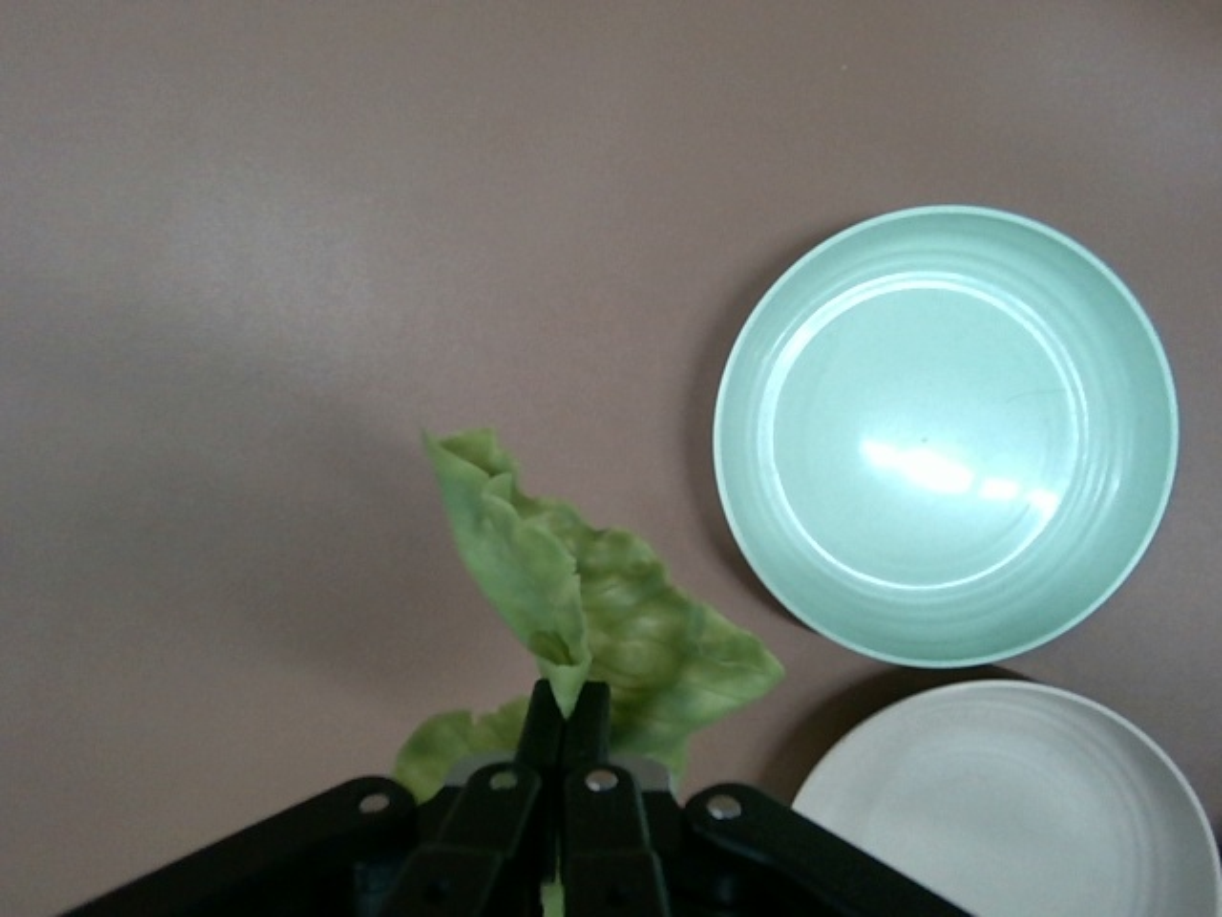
Q1. From this photo, how wide is the pale mint-green plate at (948, 421)?
1: 37.2 cm
2: 19.7 cm
3: 70.2 cm
A1. 2

Q2. Next: the wrinkled green lettuce at (587, 597) or the pale mint-green plate at (948, 421), which is closer to the camera?
1: the pale mint-green plate
2: the wrinkled green lettuce
A2. 2

Q3. Give an estimate of the distance between the pale mint-green plate at (948, 421) and the wrinkled green lettuce at (587, 597).
1: 102.1 cm
2: 24.0 cm
3: 63.0 cm
4: 38.9 cm
A3. 2

